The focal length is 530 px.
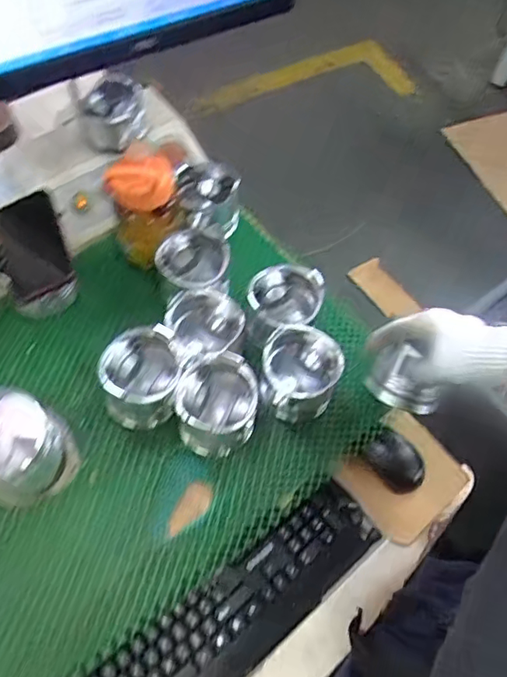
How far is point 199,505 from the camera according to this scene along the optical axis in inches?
23.43

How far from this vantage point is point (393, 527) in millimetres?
717

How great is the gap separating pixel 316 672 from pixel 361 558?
0.138 meters

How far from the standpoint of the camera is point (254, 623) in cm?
62.8

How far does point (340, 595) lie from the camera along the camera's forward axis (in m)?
0.636

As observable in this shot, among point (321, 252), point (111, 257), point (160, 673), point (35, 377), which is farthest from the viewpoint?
point (321, 252)

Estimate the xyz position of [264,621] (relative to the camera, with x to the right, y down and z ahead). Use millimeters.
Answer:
(14, 339, 633)

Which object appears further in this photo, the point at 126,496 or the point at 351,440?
the point at 351,440

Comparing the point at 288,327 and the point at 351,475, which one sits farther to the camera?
the point at 351,475

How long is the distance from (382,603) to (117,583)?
315mm

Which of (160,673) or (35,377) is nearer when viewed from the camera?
(160,673)

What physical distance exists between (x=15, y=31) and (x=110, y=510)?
526mm

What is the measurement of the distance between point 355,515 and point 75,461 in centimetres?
36.4

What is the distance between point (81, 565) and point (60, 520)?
5.6cm

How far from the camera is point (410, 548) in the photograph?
667 millimetres

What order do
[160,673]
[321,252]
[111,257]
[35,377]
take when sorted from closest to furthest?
[160,673], [35,377], [111,257], [321,252]

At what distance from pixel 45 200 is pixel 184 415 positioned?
354 mm

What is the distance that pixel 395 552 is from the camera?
66.3 centimetres

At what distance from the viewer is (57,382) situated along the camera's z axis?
0.673 meters

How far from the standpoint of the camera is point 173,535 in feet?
1.894

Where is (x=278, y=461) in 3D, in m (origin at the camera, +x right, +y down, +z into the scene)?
(0.031, 0.149, 0.638)

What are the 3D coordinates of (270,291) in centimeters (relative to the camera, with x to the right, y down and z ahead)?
(2.3, -6.1, 68.6)

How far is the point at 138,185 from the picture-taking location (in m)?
0.611
